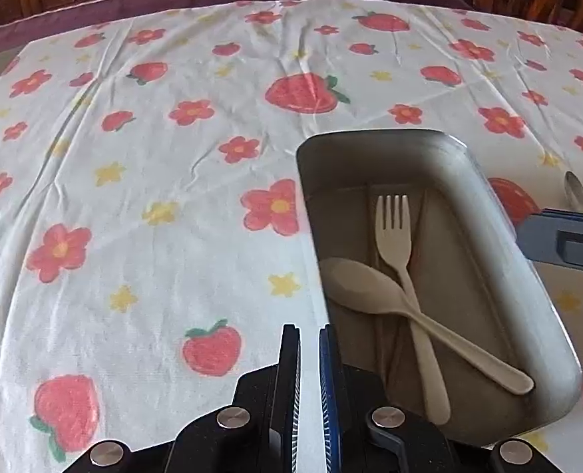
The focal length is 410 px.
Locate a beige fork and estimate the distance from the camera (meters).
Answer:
[394,223], 0.267 meters

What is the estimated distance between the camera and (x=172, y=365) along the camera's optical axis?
0.730 ft

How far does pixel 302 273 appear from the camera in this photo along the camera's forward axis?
0.263 m

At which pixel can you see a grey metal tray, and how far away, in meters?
[531,276], 0.199 meters

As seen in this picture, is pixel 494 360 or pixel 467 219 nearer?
pixel 494 360

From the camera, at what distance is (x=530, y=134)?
36.6 centimetres

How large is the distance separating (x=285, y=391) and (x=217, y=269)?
0.180 meters

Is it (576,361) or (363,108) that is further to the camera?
(363,108)

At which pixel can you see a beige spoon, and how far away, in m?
(358, 289), 0.238 m

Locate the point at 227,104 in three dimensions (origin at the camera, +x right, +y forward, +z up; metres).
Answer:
(-0.064, 0.387, 0.130)

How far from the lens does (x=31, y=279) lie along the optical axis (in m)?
0.258

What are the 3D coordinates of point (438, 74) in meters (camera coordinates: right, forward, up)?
(0.173, 0.436, 0.193)

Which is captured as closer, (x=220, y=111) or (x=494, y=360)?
(x=494, y=360)

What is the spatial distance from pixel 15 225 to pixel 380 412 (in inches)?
13.14

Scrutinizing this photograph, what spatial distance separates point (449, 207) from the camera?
295 millimetres

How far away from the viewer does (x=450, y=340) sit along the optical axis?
217mm

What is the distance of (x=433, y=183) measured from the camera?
301 mm

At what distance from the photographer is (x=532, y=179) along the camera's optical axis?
32.2cm

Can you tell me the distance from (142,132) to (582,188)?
1.359 feet

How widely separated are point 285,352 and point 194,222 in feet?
0.654
